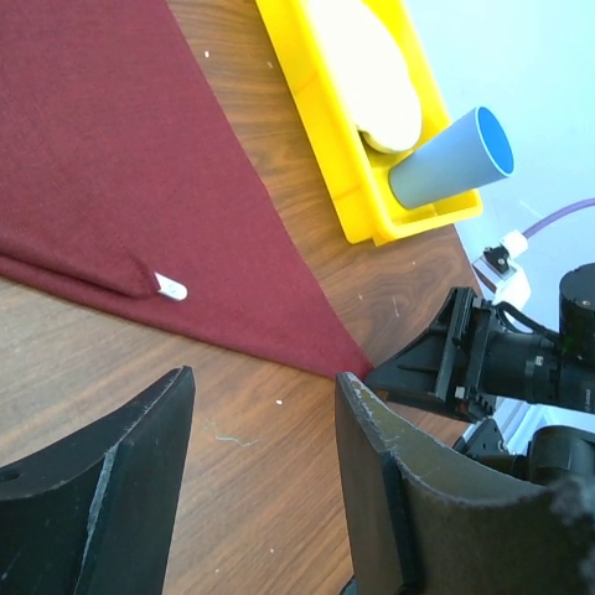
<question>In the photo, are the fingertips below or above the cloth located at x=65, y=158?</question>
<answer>below</answer>
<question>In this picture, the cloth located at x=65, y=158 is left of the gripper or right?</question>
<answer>left</answer>
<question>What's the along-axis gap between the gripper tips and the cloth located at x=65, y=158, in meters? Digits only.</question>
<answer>0.215</answer>
